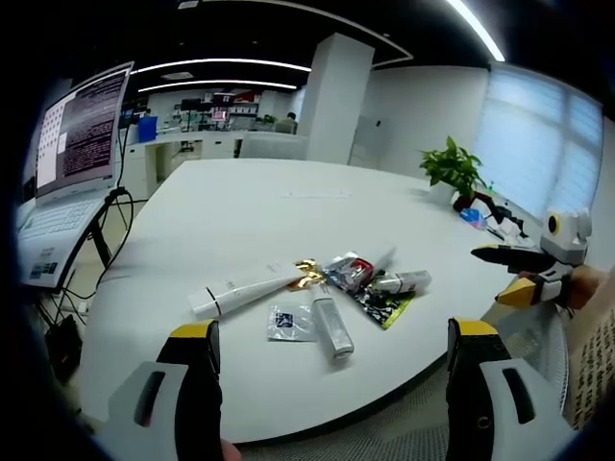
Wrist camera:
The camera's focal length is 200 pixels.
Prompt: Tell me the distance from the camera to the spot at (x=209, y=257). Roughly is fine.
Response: 32 centimetres.

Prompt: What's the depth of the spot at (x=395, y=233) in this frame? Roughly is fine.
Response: 55 centimetres.

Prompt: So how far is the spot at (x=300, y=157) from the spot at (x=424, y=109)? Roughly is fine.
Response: 219 centimetres.

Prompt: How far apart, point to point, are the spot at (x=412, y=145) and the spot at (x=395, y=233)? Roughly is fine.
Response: 255 centimetres.

